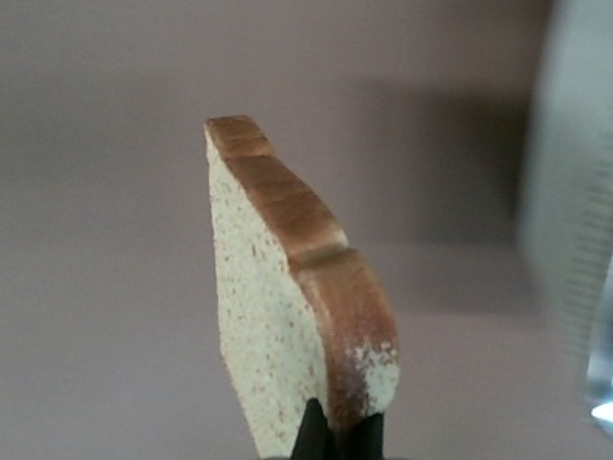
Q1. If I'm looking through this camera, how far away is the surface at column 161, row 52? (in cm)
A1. ~39.1 centimetres

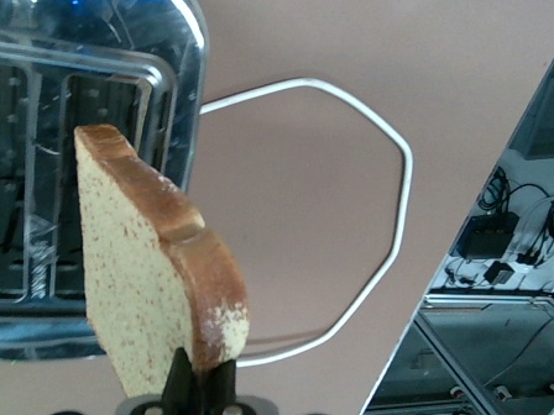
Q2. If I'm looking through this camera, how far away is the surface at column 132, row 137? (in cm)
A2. ~24.7 centimetres

